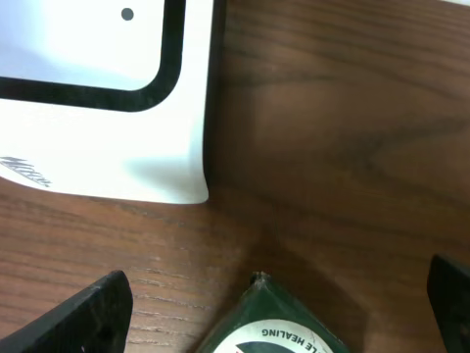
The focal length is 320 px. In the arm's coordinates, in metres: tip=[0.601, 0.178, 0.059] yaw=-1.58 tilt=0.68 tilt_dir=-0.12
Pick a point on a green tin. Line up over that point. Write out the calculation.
Green tin: at (272, 336)
Where the gripper would land: (261, 282)
Offset right in the image ≈ 0.004 m
Offset up in the image ≈ -0.020 m
Image right, in the arm's axes = (cos(yaw), sin(yaw)) = (cos(-1.58), sin(-1.58)) = (-0.009, -1.000)
Image up, in the arm's axes = (-sin(yaw), cos(yaw)) = (1.000, -0.009)
Move = offset right * image right + offset up * image up = 0.004 * (-0.009, -1.000) + (-0.020) * (1.000, -0.009) = (-0.020, -0.004) m
New position = tip + move = (0.601, 0.178) + (-0.020, -0.004) = (0.581, 0.174) m
Distance to move = sqrt((-0.020)^2 + (-0.004)^2) = 0.02040 m
Lined up to begin with (within 0.02 m)? 0.02040 >= 0.02, so no
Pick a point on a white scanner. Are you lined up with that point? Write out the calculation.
White scanner: at (75, 88)
Where the gripper would land: (261, 282)
Offset right in the image ≈ -0.061 m
Offset up in the image ≈ 0.059 m
Image right, in the arm's axes = (cos(yaw), sin(yaw)) = (cos(-1.58), sin(-1.58)) = (-0.009, -1.000)
Image up, in the arm's axes = (-sin(yaw), cos(yaw)) = (1.000, -0.009)
Move = offset right * image right + offset up * image up = -0.061 * (-0.009, -1.000) + 0.059 * (1.000, -0.009) = (0.060, 0.060) m
New position = tip + move = (0.601, 0.178) + (0.060, 0.060) = (0.661, 0.238) m
Distance to move = sqrt(0.060^2 + 0.060^2) = 0.085 m
Lined up (within 0.02 m)? 0.085 >= 0.02, so no
